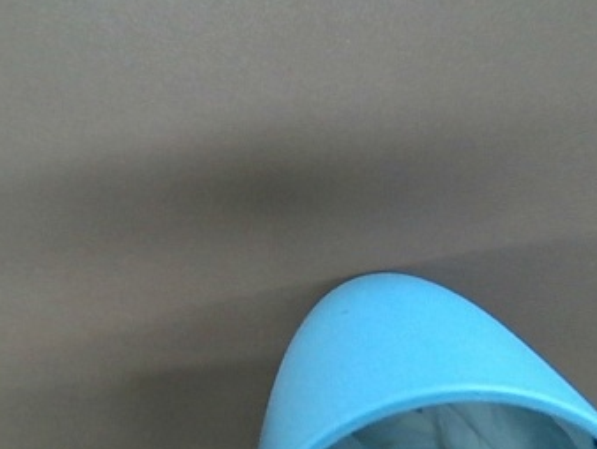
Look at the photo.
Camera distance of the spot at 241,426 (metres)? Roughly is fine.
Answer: Somewhere near 0.22 m.
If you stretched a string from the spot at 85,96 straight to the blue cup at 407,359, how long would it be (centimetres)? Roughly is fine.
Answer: They're about 12 cm apart.
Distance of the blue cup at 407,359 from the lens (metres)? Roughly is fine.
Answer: The blue cup at 407,359 sits about 0.14 m away.
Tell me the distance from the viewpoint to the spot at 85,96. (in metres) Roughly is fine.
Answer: The depth is 0.19 m.
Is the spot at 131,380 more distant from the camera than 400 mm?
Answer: no
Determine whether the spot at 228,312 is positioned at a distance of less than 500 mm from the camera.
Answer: yes
